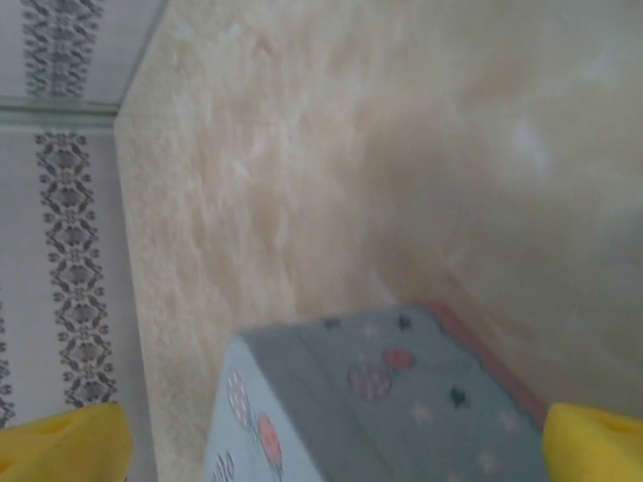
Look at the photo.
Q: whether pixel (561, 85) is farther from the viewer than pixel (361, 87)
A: No
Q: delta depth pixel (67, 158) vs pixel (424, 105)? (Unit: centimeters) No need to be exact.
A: About 55 centimetres
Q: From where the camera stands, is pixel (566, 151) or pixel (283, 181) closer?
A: Pixel (566, 151)
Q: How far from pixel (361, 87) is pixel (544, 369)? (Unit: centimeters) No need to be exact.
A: About 13 centimetres
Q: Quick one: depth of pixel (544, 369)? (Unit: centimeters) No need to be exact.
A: About 13 centimetres
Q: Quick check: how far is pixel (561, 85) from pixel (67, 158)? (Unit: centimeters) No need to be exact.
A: About 75 centimetres
